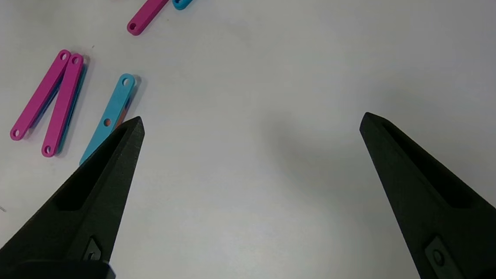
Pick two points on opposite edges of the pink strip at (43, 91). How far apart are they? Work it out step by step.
Actual size ≈ 13.0 cm
Edges: (14, 139), (68, 51)
Size in the image = √((68 - 14)² + (139 - 51)²) = 103 px
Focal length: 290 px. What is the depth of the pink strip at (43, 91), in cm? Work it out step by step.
Depth = focal length × actual size / size in the image = 290 × 13.0 / 103 = 36.6 cm
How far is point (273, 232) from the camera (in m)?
0.258
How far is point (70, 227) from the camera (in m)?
0.071
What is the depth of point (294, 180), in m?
0.262
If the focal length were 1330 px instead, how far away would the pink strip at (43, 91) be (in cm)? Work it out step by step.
Depth = focal length × actual size / size in the image = 1330 × 13.0 / 103 = 167.9 cm
